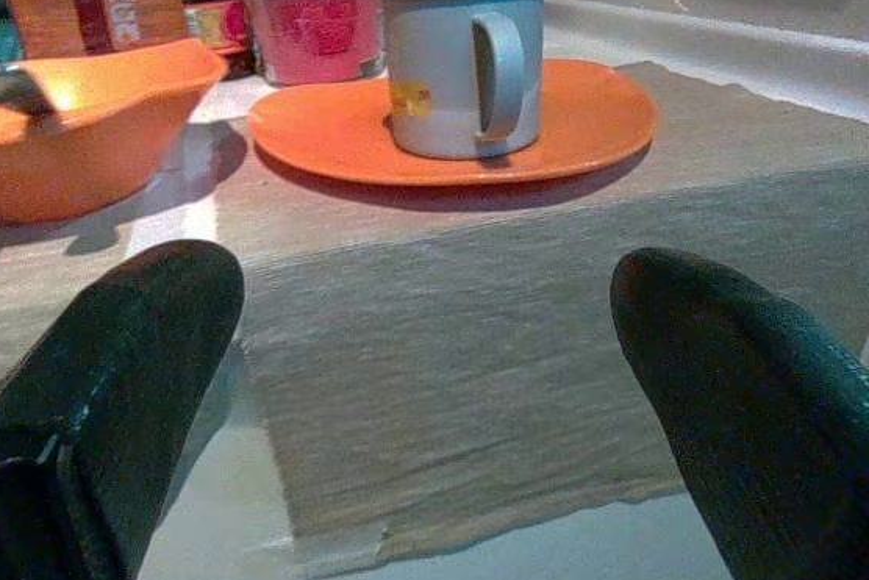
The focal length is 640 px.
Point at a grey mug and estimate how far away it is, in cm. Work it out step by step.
Pixel: (463, 66)
Opposite edges: (387, 70), (542, 65)
Apparent size = √((542 − 387)² + (70 − 65)²) = 155 px
Actual size ≈ 7.3 cm
Distance = focal length × actual size ÷ apparent size = 640 × 7.3 ÷ 155 = 30.1 cm
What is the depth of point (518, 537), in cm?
37.4
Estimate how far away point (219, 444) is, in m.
0.301
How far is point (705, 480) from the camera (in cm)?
7.8
